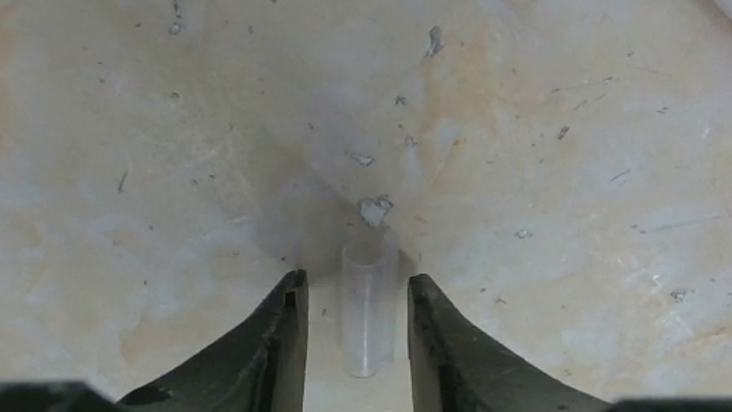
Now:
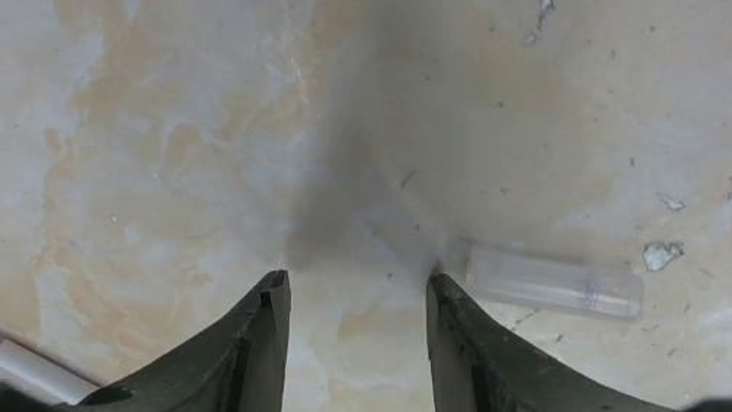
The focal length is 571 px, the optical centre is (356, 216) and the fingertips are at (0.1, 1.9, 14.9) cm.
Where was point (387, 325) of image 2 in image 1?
[165, 334]
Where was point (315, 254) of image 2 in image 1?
[68, 275]
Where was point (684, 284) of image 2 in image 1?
[407, 234]
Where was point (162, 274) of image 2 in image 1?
out of view
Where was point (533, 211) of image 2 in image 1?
[246, 191]
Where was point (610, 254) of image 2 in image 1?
[330, 218]
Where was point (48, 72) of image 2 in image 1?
out of view
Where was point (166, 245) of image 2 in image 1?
out of view
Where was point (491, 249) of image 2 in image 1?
[225, 236]
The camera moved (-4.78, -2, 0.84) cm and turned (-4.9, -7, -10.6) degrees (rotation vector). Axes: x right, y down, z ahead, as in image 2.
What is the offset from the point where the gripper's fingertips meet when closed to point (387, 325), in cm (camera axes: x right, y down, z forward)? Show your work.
Match in image 1: (165, 334)
Lens distortion: small
Corrected for the turn = (165, 334) rotated by (4.9, 7, 10.6) degrees = (228, 252)
Disparity in x = 228 - 387 = -159 px
Pixels from centre = 228 - 356 = -128 px
Depth = (focal length * move right - pixels from centre * move ahead) / disparity = (571 * (-4.78) - (-128) * 0.84) / (-159) = (-2729.38 - (-107.52)) / (-159) = -2621.86 / (-159) = 16.5 cm
Right of the camera = (x - centre x) * depth / focal length = (387 - 356) * 16.5 / 571 = 0.9 cm
Down from the camera = (y - centre y) * depth / focal length = (325 - 216) * 16.5 / 571 = 3.1 cm
From the fingertips = (right, down, depth) - fingertips = (0.9, 3.1, 16.5) - (0.1, 1.9, 14.9) = (0.8, 1.2, 1.6) cm
Between the fingers? no
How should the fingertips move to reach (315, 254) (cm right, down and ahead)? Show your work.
Match in image 1: (68, 275)
Lens distortion: small
Corrected for the turn = (68, 275) rotated by (4.9, 7, 10.6) degrees = (150, 180)
Disparity in x = 150 - 315 = -165 px
Pixels from centre = 150 - 356 = -206 px
Depth = (focal length * move right - pixels from centre * move ahead) / disparity = (571 * (-4.78) - (-206) * 0.84) / (-165) = (-2729.38 - (-173.04)) / (-165) = -2556.34 / (-165) = 15.5 cm
Right of the camera = (x - centre x) * depth / focal length = (315 - 356) * 15.5 / 571 = -1.1 cm
Down from the camera = (y - centre y) * depth / focal length = (254 - 216) * 15.5 / 571 = 1.0 cm
From the fingertips = (right, down, depth) - fingertips = (-1.1, 1.0, 15.5) - (0.1, 1.9, 14.9) = (-1.2, -0.9, 0.6) cm
Between the fingers? maybe
